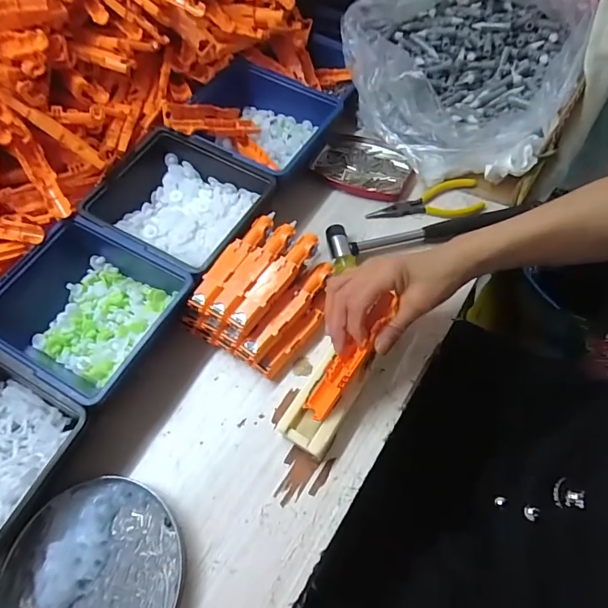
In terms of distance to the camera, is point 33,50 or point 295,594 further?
point 33,50

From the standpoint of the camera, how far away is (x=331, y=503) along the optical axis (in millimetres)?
341

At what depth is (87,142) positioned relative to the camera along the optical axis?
1.491ft

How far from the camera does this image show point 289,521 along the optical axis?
1.112 ft

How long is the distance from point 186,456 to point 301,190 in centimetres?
32.9

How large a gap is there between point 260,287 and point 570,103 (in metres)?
0.385

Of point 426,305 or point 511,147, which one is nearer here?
point 426,305

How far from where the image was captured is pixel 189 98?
0.519 meters

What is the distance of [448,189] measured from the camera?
1.607ft

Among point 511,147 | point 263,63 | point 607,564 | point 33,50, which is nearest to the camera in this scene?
point 607,564

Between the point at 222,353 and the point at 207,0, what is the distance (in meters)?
0.451

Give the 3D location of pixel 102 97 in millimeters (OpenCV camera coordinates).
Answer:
(-234, -240, 488)

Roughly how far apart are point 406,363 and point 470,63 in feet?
1.364

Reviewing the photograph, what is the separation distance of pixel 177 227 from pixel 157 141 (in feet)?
0.352

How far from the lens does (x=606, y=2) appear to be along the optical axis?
1.347 feet

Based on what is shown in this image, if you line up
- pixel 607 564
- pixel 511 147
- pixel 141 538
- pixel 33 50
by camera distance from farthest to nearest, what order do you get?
pixel 511 147, pixel 33 50, pixel 141 538, pixel 607 564

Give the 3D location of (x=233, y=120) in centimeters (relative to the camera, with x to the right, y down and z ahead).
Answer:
(-9.0, -23.5, 53.5)

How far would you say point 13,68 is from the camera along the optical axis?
0.412 m

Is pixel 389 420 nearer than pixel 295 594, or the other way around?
pixel 295 594

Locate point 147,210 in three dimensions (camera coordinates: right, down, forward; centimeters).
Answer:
(-18.3, -10.9, 48.9)

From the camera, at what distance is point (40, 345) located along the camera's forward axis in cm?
42.3

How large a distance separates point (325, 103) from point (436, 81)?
154mm

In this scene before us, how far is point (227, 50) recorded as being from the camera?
1.734 ft
